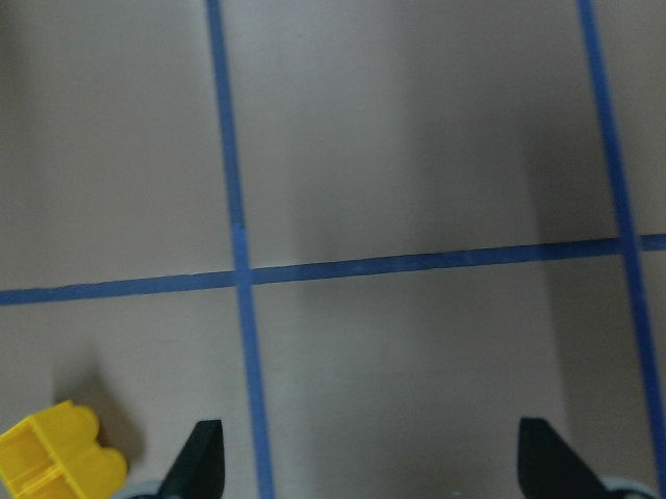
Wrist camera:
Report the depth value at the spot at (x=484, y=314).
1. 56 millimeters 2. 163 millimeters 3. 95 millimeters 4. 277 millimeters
4
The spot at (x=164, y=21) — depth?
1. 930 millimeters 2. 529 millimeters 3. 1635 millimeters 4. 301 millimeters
4
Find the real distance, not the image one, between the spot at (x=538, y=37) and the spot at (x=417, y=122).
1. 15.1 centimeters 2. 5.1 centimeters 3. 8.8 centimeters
3
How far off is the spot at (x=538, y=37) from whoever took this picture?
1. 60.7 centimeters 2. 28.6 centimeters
2
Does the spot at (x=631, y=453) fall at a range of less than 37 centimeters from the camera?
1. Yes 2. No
1
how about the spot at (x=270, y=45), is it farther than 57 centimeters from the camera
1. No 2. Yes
1
